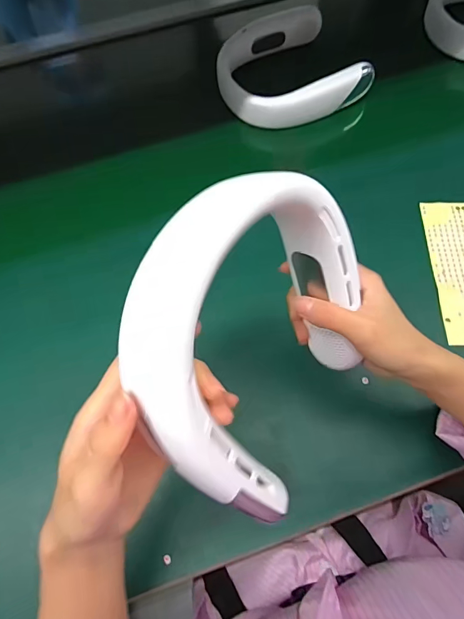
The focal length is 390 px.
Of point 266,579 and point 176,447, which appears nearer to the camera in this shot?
point 176,447

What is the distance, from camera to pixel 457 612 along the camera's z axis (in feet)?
0.84

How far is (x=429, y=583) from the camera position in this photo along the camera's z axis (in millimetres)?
278

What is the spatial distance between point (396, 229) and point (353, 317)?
25.64 inches

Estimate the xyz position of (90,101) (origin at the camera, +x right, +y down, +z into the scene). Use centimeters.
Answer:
(-60.2, -88.8, 166.4)

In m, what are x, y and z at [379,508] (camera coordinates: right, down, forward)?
(0.190, 0.256, 0.501)

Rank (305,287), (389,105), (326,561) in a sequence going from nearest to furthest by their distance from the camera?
(305,287), (326,561), (389,105)

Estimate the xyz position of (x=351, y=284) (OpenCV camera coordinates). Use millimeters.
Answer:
(85, -18, 278)

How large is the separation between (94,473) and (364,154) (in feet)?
2.88

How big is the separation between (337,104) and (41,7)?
1179 mm

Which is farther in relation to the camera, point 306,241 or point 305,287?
point 305,287

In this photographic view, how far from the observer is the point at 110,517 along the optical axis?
0.21 metres

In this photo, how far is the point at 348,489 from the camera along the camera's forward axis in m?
0.37

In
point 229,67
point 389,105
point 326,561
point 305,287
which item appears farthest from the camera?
point 389,105

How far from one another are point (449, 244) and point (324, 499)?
0.33 m

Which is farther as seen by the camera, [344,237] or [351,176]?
[351,176]

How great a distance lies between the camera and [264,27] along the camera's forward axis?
1.983 feet

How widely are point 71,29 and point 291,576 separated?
59.49 inches

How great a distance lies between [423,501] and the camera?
508 millimetres

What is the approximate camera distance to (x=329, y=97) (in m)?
0.55

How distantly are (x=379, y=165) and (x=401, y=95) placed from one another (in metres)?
0.13

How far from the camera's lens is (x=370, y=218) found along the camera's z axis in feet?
2.92

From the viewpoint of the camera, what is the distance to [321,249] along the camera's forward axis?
25.7 centimetres
